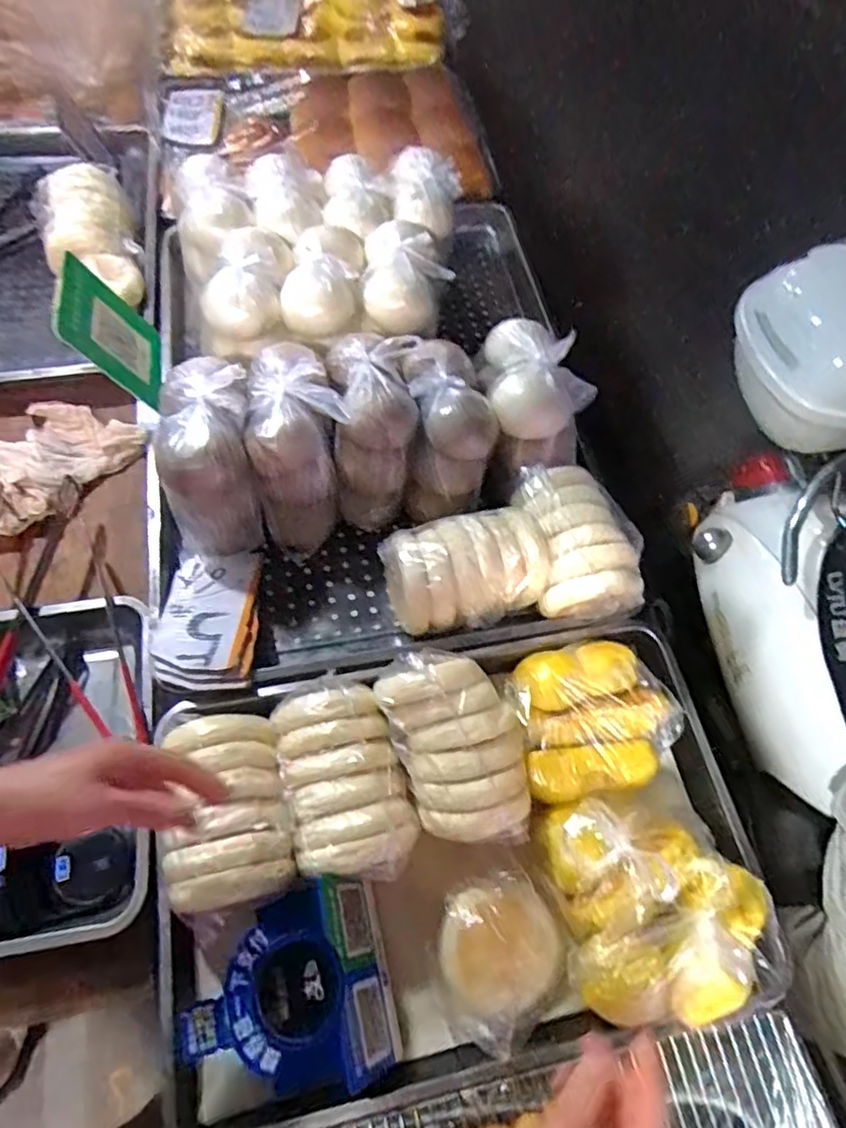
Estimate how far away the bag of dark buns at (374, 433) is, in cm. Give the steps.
Endpoints: (374, 334), (367, 532)
Physical size: about 24.5 cm
Size in pixels = sqrt((374 - 367)^2 + (532 - 334)^2) = 198 px
Focal length: about 650 px
Distance = focal length * physical size / size in pixels = 650 * 24.5 / 198 = 80.4 cm
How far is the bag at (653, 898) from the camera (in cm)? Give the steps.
Endpoints: (556, 905), (772, 905)
Physical size: about 19.6 cm
Size in pixels = 772 - 556 = 216 px
Distance = focal length * physical size / size in pixels = 650 * 19.6 / 216 = 59.0 cm
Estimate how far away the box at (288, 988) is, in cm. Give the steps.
Endpoints: (176, 1026), (398, 1026)
Physical size: about 18.5 cm
Size in pixels = 398 - 176 = 222 px
Distance = focal length * physical size / size in pixels = 650 * 18.5 / 222 = 54.2 cm
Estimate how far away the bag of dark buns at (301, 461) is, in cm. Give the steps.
Endpoints: (301, 346), (287, 553)
Physical size: about 24.6 cm
Size in pixels = sqrt((301 - 287)^2 + (553 - 346)^2) = 207 px
Distance = focal length * physical size / size in pixels = 650 * 24.6 / 207 = 77.2 cm
